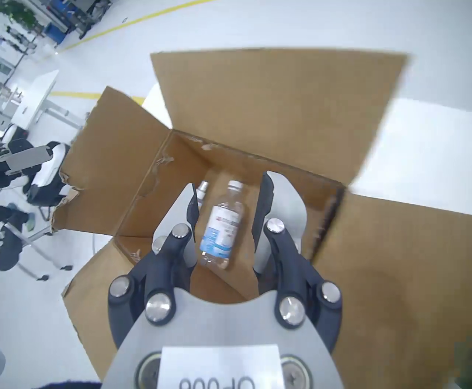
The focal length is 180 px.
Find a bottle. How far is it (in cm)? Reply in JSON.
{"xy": [217, 243], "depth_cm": 34.1}
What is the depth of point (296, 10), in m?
1.307
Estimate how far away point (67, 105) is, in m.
2.581
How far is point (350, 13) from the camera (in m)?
1.101
